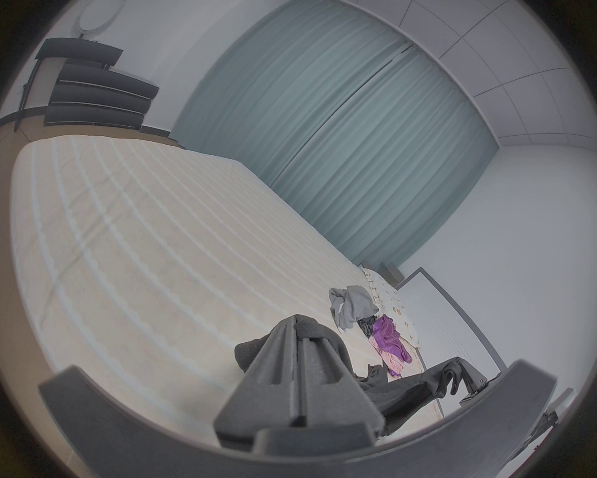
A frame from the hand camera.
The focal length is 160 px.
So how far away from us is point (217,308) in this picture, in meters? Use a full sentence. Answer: The distance between the lens and point (217,308) is 0.290 m.
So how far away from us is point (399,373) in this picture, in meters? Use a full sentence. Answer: The distance between the lens and point (399,373) is 0.484 m.
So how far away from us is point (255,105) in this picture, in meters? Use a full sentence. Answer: The distance between the lens and point (255,105) is 1.363 m.
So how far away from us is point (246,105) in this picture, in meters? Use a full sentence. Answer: The distance between the lens and point (246,105) is 1.372 m.
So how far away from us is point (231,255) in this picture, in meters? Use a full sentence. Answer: The distance between the lens and point (231,255) is 0.433 m.
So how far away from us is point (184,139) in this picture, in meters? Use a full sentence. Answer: The distance between the lens and point (184,139) is 1.580 m.
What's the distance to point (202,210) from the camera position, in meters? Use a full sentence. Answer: The distance from the camera to point (202,210) is 0.474 m.
